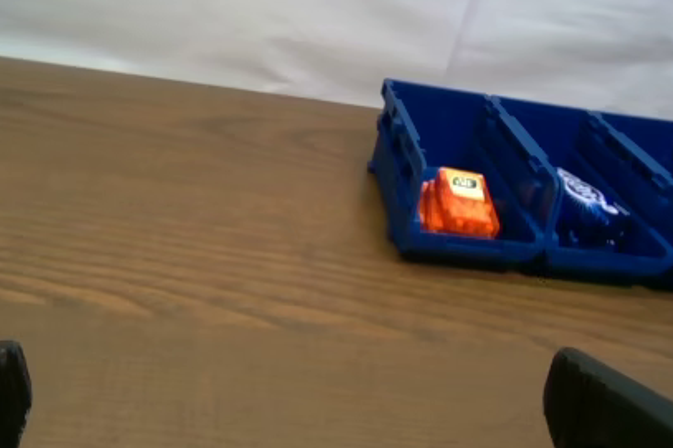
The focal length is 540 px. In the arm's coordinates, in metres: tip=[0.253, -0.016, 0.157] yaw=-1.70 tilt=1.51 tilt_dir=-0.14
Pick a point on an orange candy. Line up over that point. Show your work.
Orange candy: at (455, 207)
Spot straight below the gripper: below the image
Gap right in the image ≈ 0.133 m
Gap up in the image ≈ 0.265 m
Image right, in the arm's axes = (cos(yaw), sin(yaw)) = (cos(-1.70), sin(-1.70)) = (-0.129, -0.992)
Image up, in the arm's axes = (-sin(yaw), cos(yaw)) = (0.992, -0.129)
Move = gap right * image right + gap up * image up = 0.133 * (-0.129, -0.992) + 0.265 * (0.992, -0.129) = (0.246, -0.166) m
New position = tip + move = (0.253, -0.016) + (0.246, -0.166) = (0.499, -0.182) m
Length of the move = sqrt(0.246^2 + (-0.166)^2) = 0.297 m
Lined up to begin with (within 0.02 m)? 0.297 >= 0.02, so no
